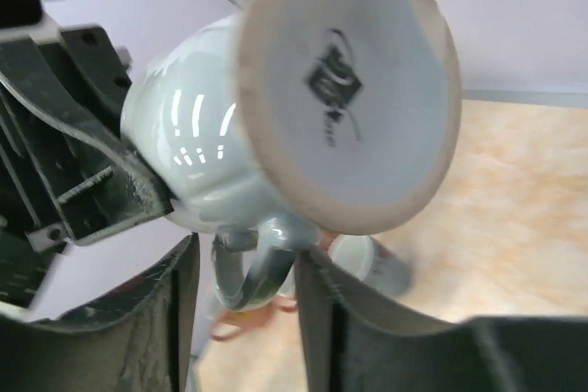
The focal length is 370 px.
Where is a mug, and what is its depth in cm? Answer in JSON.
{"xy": [290, 117], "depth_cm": 8.4}
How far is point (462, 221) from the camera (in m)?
0.423
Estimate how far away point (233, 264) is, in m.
0.133
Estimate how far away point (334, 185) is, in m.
0.088
